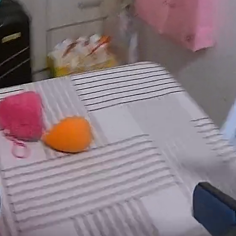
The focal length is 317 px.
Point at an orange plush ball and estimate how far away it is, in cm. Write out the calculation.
Location: (68, 134)
Opposite edges: (42, 138), (92, 132)
Span in pixels = sqrt((92 - 42)**2 + (138 - 132)**2) = 50 px
Physical span ~ 5.7 cm
Depth = focal length * physical span / span in pixels = 317 * 5.7 / 50 = 36.1 cm
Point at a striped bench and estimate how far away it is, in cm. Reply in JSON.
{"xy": [116, 202], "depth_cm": 32.4}
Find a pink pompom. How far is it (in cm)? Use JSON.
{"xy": [20, 113], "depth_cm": 35.6}
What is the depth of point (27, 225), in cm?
29.4
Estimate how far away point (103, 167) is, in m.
0.356
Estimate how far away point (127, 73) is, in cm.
48.9
